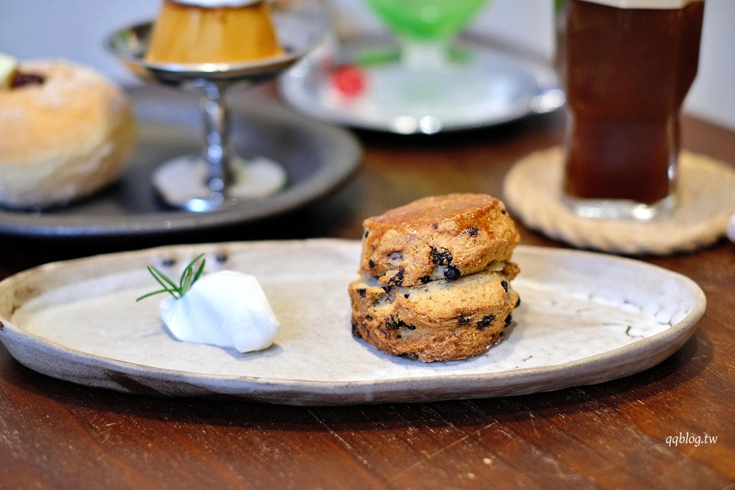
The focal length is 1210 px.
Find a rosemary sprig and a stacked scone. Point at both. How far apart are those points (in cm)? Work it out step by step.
Rosemary sprig: at (182, 280), depth ~ 45.1 cm
Stacked scone: at (436, 278), depth ~ 42.5 cm
Offset in the image plane ~ 9.3 cm
Depth offset = 45.1 - 42.5 = 2.6 cm
Distance = sqrt(offset in the image plane**2 + depth offset**2) = sqrt(9.3**2 + 2.6**2) = 9.7 cm
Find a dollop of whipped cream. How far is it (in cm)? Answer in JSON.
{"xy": [222, 313], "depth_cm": 42.5}
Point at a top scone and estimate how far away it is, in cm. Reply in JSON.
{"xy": [438, 239], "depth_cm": 42.1}
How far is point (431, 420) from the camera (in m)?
0.405
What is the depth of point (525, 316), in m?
0.448
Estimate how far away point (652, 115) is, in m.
0.521
